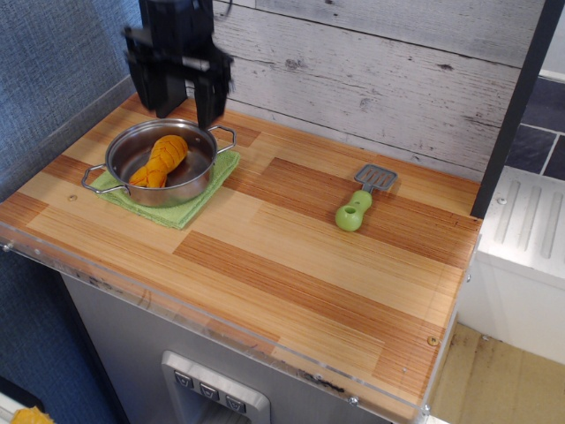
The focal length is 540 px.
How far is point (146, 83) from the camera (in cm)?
44.8
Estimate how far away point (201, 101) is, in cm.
42.4
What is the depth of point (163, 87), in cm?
47.1
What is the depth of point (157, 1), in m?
0.378
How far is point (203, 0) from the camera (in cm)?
41.1
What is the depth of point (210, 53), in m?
0.411
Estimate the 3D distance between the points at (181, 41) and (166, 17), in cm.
2.0
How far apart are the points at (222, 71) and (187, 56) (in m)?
0.028
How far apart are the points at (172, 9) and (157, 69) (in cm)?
6.5
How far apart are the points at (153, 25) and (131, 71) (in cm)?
5.3
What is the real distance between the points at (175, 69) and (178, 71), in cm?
0.4
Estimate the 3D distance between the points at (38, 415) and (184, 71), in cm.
27.9
